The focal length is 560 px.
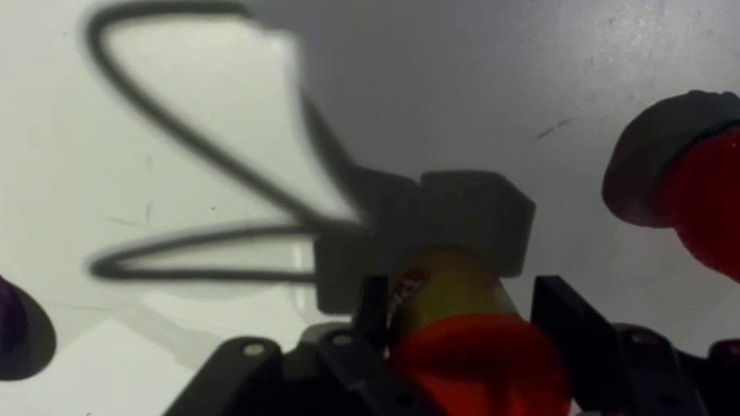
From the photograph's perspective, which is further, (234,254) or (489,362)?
(234,254)

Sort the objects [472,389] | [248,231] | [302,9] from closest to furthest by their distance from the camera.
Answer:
1. [472,389]
2. [302,9]
3. [248,231]

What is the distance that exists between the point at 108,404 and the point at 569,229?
0.614 feet

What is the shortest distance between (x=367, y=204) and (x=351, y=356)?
7.4cm

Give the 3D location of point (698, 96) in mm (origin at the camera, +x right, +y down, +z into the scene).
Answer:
(97, -33, 170)

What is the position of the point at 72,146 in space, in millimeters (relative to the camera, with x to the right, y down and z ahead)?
(-93, -19, 174)

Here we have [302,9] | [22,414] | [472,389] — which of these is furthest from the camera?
[22,414]

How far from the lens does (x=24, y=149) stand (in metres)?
0.175

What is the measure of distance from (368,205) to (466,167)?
0.034 m

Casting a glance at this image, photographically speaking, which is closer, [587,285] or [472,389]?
[472,389]

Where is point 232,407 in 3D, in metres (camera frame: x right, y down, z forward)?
(-0.024, 0.036, 0.098)

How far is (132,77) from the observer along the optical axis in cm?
16.6

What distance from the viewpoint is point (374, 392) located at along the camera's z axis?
98 millimetres

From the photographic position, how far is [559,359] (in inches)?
5.42

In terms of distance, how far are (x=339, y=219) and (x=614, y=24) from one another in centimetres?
9.9

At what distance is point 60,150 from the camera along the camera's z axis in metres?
0.175

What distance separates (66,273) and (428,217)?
12.7 centimetres

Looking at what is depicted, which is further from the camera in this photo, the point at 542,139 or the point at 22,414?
the point at 22,414

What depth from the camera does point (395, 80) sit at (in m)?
0.167

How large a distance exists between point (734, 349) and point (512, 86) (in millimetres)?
90

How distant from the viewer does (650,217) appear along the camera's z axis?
18.6 cm

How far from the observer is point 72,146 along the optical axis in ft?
0.571

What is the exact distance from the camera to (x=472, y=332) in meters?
0.132
